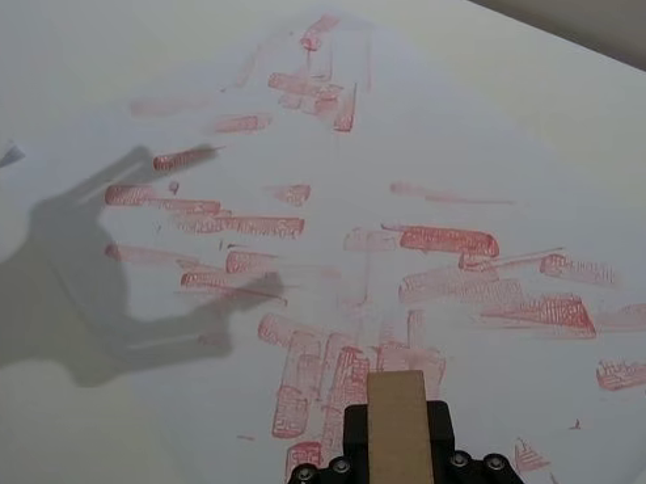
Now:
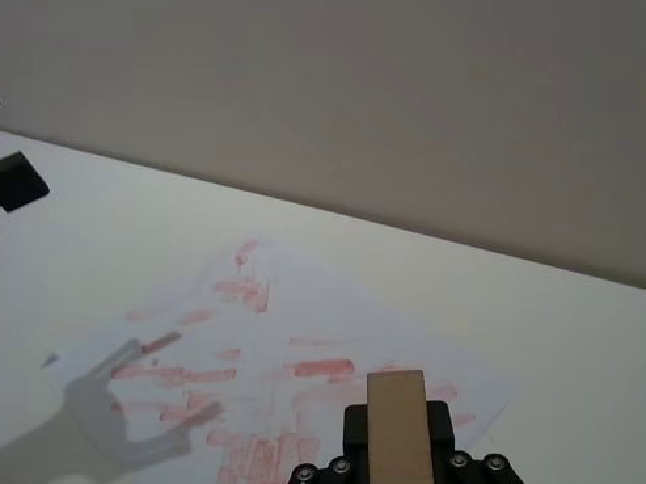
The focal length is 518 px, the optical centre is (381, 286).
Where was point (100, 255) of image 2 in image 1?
[90, 4]
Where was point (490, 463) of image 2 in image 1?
on the gripper
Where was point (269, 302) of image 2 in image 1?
[356, 118]
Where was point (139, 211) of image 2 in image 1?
out of view
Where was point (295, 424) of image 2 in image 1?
[403, 328]
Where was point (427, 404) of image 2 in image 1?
on the gripper
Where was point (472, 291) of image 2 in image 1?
out of view
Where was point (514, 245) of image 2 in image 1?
out of view
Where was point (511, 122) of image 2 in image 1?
out of view
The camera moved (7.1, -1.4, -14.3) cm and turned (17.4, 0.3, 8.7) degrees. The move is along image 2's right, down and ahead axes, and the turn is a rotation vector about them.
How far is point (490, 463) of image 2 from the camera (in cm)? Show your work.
Match in image 1: it moves with the camera, so can't triangulate
Depth by eye ≈ 14.7 cm
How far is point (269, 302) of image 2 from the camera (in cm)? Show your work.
Match in image 1: (356, 118)
Lens distortion: small
Corrected for the turn = (356, 118) rotated by (-17.4, -0.3, -8.7) degrees = (342, 286)
Disparity in x = 342 - 269 = 73 px
Pixels from centre = 342 - 381 = -39 px
Depth = (focal length · move right - pixels from centre · move ahead) / disparity = (518 · 7.1 - (-39) · (-14.3)) / 73 = (3677.8 - 557.7) / 73 = 3120.1 / 73 = 42.7 cm
